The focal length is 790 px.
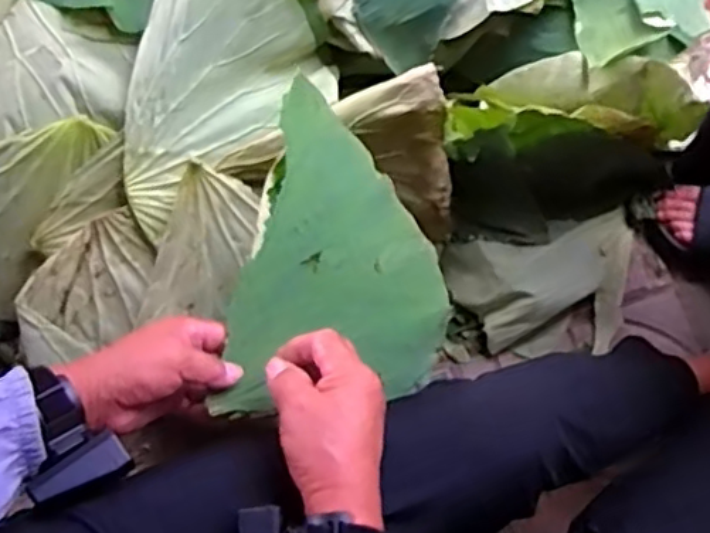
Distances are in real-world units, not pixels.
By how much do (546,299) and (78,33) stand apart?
0.632 meters

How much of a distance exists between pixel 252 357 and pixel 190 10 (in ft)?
1.393

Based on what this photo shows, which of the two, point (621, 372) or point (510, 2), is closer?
point (621, 372)

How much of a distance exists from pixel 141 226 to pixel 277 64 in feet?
0.815

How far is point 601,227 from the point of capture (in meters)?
0.999

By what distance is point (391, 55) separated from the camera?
3.074 ft

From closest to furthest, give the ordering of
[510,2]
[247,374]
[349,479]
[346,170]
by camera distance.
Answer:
[349,479]
[247,374]
[346,170]
[510,2]

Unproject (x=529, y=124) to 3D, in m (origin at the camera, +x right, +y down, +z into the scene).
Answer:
(0.176, -0.143, 0.796)

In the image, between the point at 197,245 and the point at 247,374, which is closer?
the point at 247,374

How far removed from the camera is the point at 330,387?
546 mm

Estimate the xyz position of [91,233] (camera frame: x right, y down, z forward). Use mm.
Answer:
(-300, -38, 902)

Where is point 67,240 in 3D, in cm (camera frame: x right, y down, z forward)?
(-32.5, -3.0, 89.5)

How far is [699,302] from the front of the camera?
3.294ft

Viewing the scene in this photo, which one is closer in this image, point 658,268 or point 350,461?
point 350,461

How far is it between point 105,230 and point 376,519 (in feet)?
1.756

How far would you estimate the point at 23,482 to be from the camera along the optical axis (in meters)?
0.558

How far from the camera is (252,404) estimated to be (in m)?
0.670

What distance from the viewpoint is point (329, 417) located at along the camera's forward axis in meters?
0.533

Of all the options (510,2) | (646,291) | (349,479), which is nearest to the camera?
(349,479)

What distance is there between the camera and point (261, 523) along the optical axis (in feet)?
1.713

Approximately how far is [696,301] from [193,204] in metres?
0.637

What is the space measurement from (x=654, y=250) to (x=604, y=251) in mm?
78

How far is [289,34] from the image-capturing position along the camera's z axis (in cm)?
93.1
